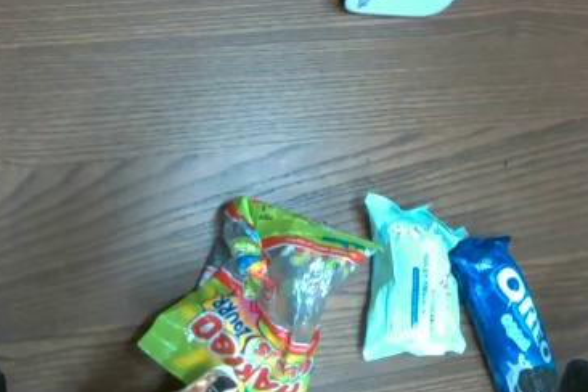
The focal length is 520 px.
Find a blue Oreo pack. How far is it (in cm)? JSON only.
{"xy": [490, 280], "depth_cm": 40.5}
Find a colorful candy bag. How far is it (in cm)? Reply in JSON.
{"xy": [245, 323], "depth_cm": 36.8}
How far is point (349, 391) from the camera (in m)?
0.422
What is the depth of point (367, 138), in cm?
43.4
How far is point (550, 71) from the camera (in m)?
0.472
